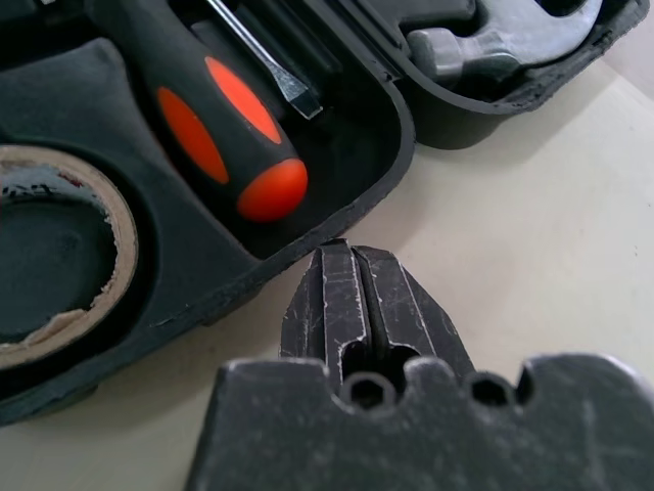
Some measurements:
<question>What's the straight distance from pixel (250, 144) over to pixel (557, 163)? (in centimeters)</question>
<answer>Around 12.5 centimeters.</answer>
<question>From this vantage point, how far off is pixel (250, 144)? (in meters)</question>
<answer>That's 0.108 meters.</answer>
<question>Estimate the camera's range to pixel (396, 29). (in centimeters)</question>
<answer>Maybe 13.9 centimeters.</answer>
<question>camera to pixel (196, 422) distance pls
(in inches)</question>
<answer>3.9 inches.</answer>
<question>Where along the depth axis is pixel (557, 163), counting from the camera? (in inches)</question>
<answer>Around 6.4 inches.</answer>
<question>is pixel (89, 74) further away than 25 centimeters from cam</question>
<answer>No.</answer>
